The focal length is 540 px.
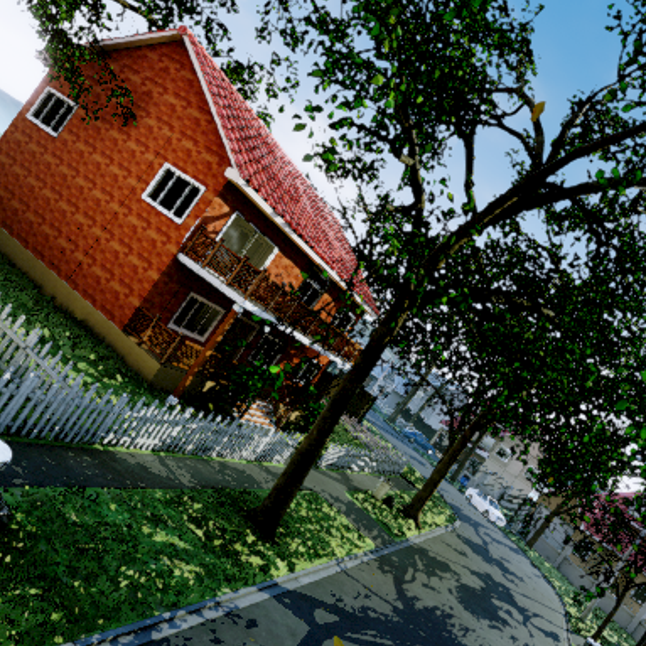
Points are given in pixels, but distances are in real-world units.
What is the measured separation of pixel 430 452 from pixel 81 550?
177ft

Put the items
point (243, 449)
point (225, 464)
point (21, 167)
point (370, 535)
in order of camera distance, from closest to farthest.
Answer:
1. point (225, 464)
2. point (243, 449)
3. point (370, 535)
4. point (21, 167)

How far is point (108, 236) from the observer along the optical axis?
1893 cm

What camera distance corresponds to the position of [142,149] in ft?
63.9

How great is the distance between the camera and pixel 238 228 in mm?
24717

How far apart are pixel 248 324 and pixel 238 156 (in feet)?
24.9

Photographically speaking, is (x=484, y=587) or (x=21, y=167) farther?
(x=21, y=167)

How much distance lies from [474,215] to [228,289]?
7.72 metres

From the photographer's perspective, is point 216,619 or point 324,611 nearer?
point 216,619

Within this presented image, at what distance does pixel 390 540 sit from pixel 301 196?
576 inches

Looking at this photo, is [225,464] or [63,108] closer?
[225,464]

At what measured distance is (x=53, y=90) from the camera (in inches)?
871

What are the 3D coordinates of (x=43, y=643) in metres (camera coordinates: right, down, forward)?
(-3.02, 3.52, 6.04)

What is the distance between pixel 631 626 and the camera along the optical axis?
2992 cm

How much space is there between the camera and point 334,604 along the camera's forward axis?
11.0 meters

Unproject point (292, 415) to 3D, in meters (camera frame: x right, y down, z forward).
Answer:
(-1.26, 4.26, 24.46)

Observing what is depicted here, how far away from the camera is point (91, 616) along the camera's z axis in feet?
22.4

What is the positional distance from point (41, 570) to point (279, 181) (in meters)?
16.9

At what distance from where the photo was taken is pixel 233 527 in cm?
1136

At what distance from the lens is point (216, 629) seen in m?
8.00

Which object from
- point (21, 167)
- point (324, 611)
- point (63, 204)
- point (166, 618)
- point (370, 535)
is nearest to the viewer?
point (166, 618)

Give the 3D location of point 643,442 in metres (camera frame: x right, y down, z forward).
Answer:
(4.62, 1.72, 7.12)

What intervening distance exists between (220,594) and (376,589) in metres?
5.61
